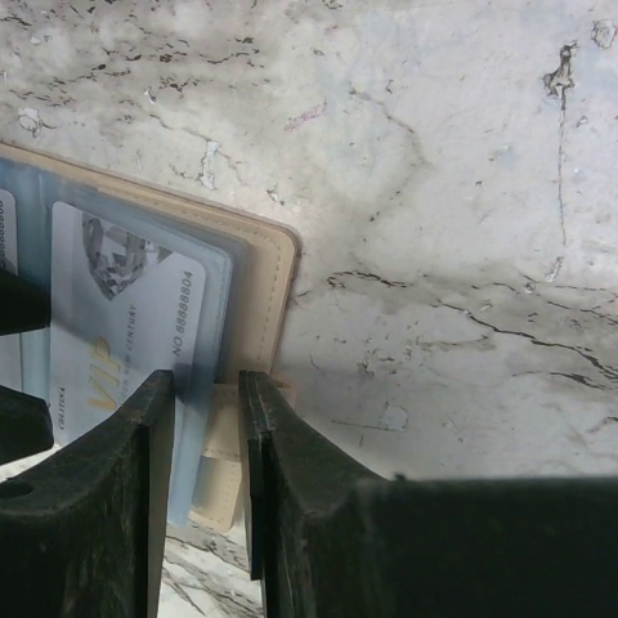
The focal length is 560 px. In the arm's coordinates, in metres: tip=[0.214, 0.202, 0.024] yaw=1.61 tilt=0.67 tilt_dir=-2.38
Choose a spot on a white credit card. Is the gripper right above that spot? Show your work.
White credit card: at (128, 286)
Where the gripper would land: (219, 371)
Offset right in the picture ≈ -0.029 m
Offset up in the picture ≈ 0.021 m
Picture right, in the arm's axes = (cos(yaw), sin(yaw)) = (cos(1.61), sin(1.61)) = (-0.039, 0.999)
Picture up, in the arm's axes = (-sin(yaw), cos(yaw)) = (-0.999, -0.039)
Move = offset right × picture right + offset up × picture up = -0.029 × (-0.039, 0.999) + 0.021 × (-0.999, -0.039) = (-0.020, -0.030) m
Target = tip + move = (0.214, 0.202) + (-0.020, -0.030) = (0.194, 0.172) m
Distance to move = √((-0.020)² + (-0.030)²) = 0.036 m
Lined up (within 0.02 m)? 0.036 ≥ 0.02, so no
